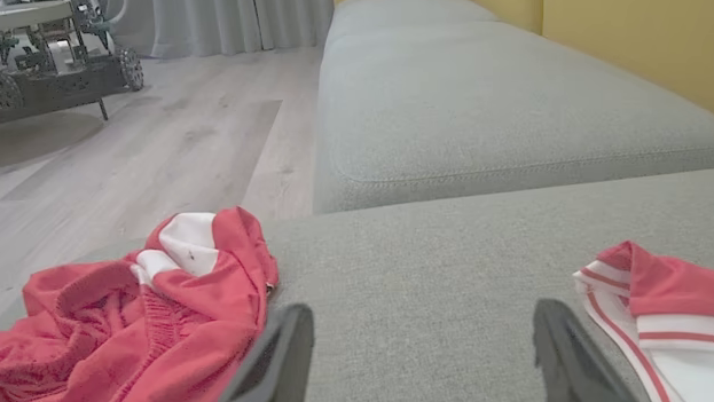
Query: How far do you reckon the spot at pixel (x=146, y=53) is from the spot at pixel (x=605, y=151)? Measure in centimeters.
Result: 343.1 cm
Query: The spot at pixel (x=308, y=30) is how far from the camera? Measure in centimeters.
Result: 350.2 cm
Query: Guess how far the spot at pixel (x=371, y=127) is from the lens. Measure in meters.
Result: 0.764 m
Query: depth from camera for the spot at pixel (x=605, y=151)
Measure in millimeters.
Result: 636 mm
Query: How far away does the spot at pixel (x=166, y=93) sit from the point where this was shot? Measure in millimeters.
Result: 2676 mm
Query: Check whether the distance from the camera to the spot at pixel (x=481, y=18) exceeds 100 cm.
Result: Yes
